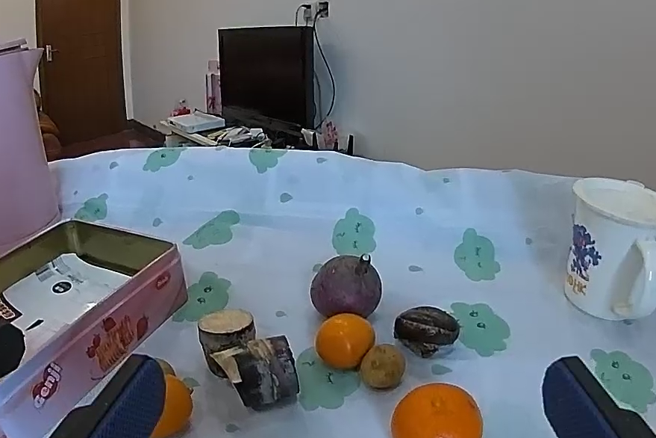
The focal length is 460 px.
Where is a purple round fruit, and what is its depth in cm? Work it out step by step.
Position in the image: (345, 284)
Edge pixels: (310, 286), (381, 286)
Apparent size = 381 - 310 = 71 px
Actual size ~ 5.0 cm
Depth = focal length * actual size / apparent size = 460 * 5.0 / 71 = 32.4 cm
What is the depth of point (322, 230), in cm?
45.9
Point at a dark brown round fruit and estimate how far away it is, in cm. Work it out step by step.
Position in the image: (423, 327)
Edge pixels: (414, 308), (437, 350)
Apparent size = sqrt((437 - 414)**2 + (350 - 308)**2) = 48 px
Actual size ~ 3.2 cm
Depth = focal length * actual size / apparent size = 460 * 3.2 / 48 = 30.7 cm
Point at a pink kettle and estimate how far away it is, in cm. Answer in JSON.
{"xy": [1, 189], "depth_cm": 38.1}
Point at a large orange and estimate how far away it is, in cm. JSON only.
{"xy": [436, 425], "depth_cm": 21.0}
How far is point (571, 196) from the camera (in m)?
0.445
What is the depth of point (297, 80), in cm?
185.1
